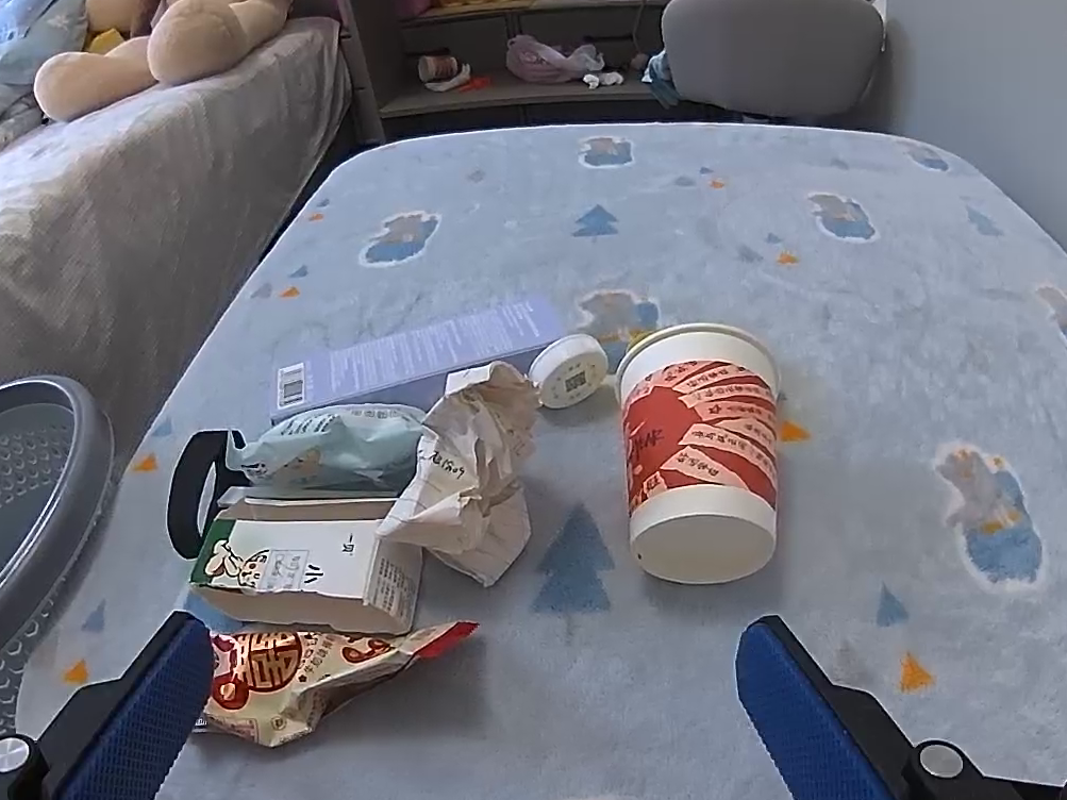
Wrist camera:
> If a robot asked for the item further left, in the camera's view, chose wrongly, which did it take, the red-and-white paper cup or the pale blue packet at (330, 447)?
the red-and-white paper cup
> Sliding the red-and-white paper cup toward the pale blue packet at (330, 447)? Push it right or left, as the camera sees it?
left
